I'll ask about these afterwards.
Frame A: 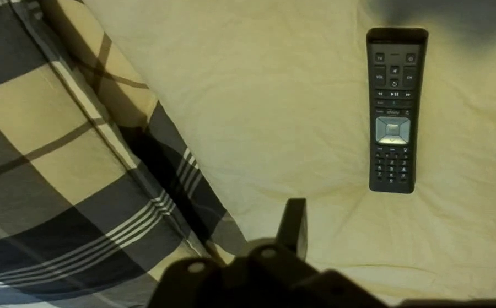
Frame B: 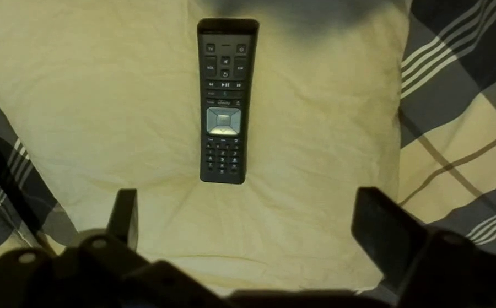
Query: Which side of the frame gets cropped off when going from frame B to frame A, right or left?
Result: right
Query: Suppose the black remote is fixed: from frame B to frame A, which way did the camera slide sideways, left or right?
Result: left
